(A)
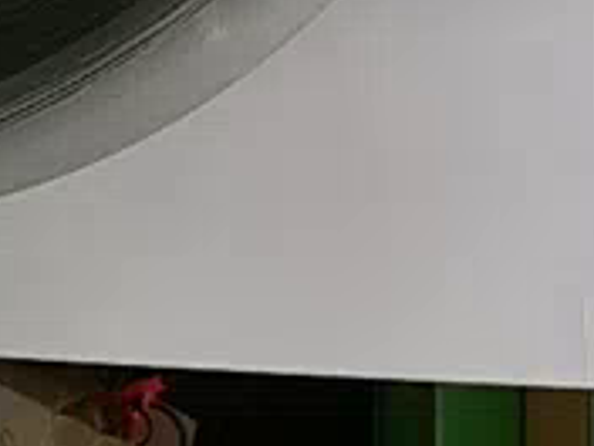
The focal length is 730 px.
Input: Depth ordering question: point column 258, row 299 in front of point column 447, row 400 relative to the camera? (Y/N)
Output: Y
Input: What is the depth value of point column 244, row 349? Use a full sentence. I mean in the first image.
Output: From where the picture was taken, point column 244, row 349 is about 16.4 inches away.
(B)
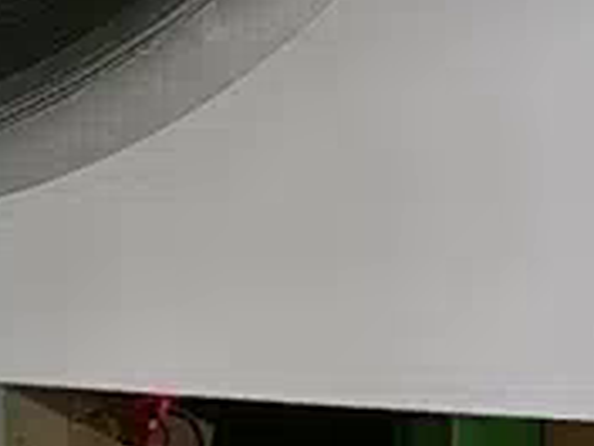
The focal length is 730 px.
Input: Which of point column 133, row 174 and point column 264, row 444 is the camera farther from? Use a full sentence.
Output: Depth comparison of point column 133, row 174 and point column 264, row 444: the farther is point column 264, row 444.
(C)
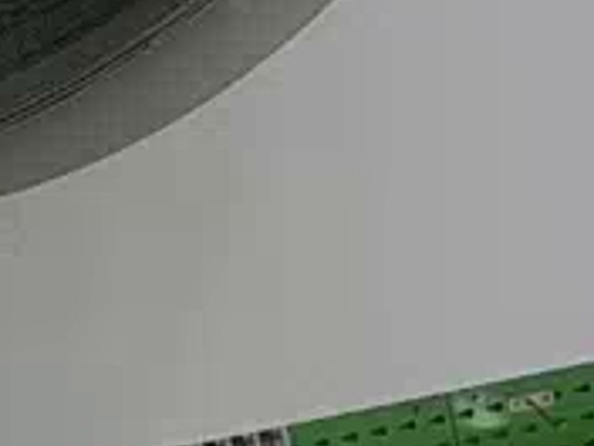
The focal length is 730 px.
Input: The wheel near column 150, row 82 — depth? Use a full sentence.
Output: In camera coordinates, the wheel near column 150, row 82 has a depth of 4.0 inches.
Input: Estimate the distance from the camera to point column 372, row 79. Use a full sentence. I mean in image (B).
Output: The depth at point column 372, row 79 is 15.6 inches.
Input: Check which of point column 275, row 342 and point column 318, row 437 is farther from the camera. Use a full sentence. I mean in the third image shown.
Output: Between point column 275, row 342 and point column 318, row 437, the one lying at greater depth is point column 318, row 437.
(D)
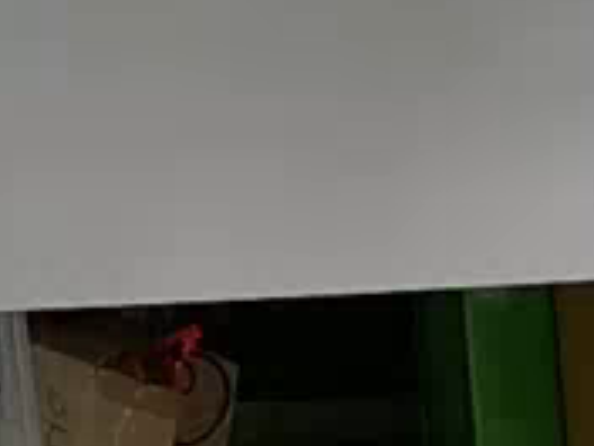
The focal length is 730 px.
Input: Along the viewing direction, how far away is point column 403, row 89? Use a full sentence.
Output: The estimated depth of point column 403, row 89 from the camera is 15.9 inches.
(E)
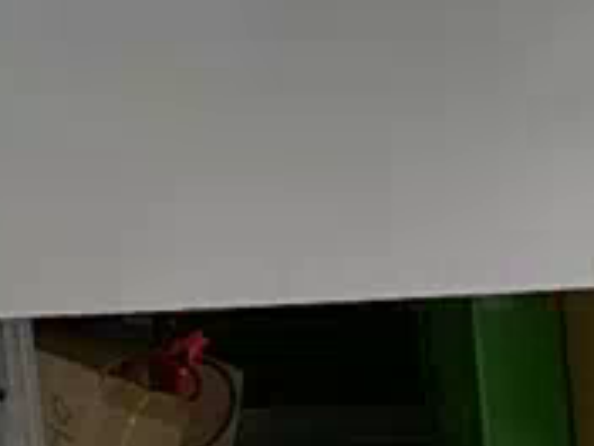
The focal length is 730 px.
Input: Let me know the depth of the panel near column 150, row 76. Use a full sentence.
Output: The z-distance from the camera to the panel near column 150, row 76 is 16.4 inches.
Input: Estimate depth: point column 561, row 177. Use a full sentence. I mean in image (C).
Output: The camera is separated from point column 561, row 177 by 12.5 inches.
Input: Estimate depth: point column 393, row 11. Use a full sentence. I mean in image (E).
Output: Measured from the camera, point column 393, row 11 is 15.8 inches away.
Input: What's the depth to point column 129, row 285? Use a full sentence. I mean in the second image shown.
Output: The image puts point column 129, row 285 at a depth of 16.1 inches.
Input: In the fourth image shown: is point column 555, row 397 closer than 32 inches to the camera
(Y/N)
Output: Y
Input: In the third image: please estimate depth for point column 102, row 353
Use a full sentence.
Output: The camera is separated from point column 102, row 353 by 12.3 inches.
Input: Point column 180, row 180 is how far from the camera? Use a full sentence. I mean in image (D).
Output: Looking through the camera, point column 180, row 180 is about 16.4 inches away.
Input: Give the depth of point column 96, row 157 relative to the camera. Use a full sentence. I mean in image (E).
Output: The depth at point column 96, row 157 is 16.6 inches.
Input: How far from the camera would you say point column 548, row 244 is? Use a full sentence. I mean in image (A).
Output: The depth of point column 548, row 244 is 16.2 inches.
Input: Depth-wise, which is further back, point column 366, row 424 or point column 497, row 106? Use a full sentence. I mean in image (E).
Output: Of point column 366, row 424 and point column 497, row 106, the camera is farther from point column 366, row 424.
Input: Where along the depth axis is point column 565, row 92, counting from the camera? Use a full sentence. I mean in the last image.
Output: Looking through the camera, point column 565, row 92 is about 15.7 inches away.
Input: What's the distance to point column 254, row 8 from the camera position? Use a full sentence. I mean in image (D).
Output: The distance from the camera to point column 254, row 8 is 16.0 inches.
